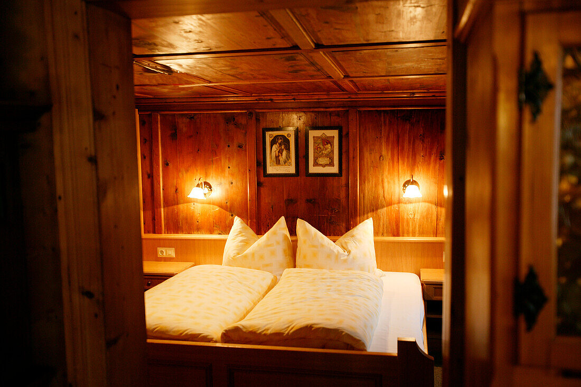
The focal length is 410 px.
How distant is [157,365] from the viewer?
2207 mm

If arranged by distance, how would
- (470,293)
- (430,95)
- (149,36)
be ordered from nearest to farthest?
(470,293), (149,36), (430,95)

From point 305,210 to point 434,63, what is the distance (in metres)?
2.17

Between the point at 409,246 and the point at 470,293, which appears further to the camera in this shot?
the point at 409,246

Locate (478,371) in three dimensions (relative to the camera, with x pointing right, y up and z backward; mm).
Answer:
(417, -396, -902)

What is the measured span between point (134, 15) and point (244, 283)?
7.86ft

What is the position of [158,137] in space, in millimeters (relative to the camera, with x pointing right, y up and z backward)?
(-1449, 619, -4465)

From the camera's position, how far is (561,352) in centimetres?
77

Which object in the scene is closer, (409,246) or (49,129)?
(49,129)

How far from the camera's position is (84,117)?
1188mm

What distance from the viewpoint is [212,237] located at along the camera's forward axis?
441 cm

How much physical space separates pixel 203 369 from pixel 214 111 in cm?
282

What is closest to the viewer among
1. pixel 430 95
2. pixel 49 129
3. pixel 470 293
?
pixel 470 293

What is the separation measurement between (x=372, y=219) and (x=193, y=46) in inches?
106

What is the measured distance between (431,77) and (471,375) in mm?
2506

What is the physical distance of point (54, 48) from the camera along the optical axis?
1175 millimetres

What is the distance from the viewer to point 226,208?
4414mm

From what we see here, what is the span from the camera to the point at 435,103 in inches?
156

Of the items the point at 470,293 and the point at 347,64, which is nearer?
the point at 470,293

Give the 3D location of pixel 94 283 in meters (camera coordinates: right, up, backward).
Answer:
(-0.58, -0.27, -1.20)

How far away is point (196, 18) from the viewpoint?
1567 mm

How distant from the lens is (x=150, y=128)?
4.48m

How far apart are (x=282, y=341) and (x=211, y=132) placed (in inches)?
107
